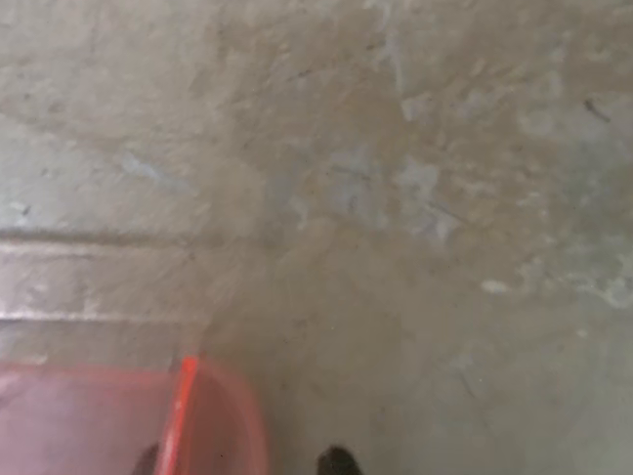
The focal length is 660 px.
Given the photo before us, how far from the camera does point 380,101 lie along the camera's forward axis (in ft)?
0.315

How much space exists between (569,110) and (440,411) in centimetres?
4.8

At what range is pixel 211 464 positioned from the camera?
0.345 ft

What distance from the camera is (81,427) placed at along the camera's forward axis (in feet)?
0.339

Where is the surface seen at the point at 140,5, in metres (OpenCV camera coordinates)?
(-0.025, -0.030, 0.086)

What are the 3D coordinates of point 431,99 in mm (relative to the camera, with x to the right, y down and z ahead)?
(16, -19, 97)

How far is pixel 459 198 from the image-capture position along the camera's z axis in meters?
0.103

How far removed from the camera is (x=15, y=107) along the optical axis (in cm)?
8.8

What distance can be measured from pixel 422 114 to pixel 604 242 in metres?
0.035

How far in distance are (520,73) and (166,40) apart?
52 millimetres

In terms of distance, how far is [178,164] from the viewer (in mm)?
94

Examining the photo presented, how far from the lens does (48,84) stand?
3.44 inches

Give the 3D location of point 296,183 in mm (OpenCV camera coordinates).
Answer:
(-3, -8, 98)

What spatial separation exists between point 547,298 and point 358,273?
3.0cm

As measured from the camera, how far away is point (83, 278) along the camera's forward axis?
9.7cm

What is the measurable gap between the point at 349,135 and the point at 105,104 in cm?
3.6

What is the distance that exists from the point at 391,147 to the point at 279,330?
31 mm

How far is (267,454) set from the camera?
0.364 feet
